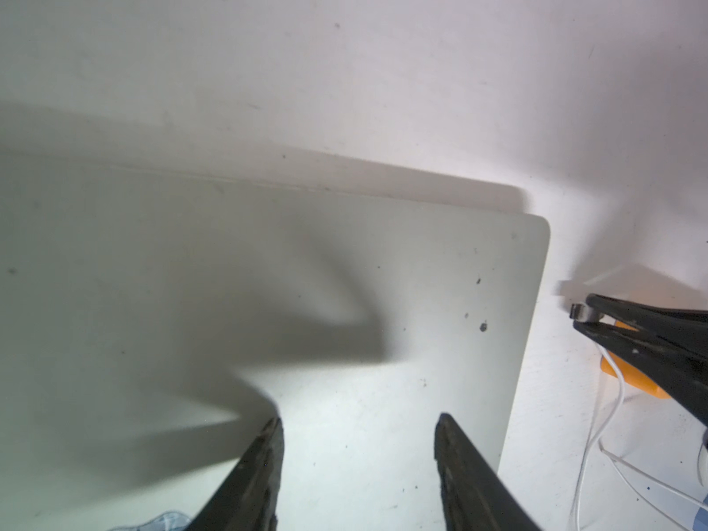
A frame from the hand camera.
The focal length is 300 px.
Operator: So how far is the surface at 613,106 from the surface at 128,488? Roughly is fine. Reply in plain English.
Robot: Close to 23 cm.
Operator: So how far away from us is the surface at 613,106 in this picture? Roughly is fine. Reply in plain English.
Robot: Roughly 14 cm from the viewpoint.
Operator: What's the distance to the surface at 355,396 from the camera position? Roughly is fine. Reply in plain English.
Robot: Roughly 11 cm.
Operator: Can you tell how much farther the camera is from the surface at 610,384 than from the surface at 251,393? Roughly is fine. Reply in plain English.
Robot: The gap is 11 cm.
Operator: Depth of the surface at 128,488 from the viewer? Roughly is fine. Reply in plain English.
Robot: Maybe 8 cm.
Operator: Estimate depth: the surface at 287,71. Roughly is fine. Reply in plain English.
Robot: Its depth is about 8 cm.
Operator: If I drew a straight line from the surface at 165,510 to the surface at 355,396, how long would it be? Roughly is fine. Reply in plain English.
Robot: I'd say 6 cm.
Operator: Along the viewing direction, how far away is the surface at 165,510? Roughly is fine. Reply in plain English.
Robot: Estimated at 9 cm.
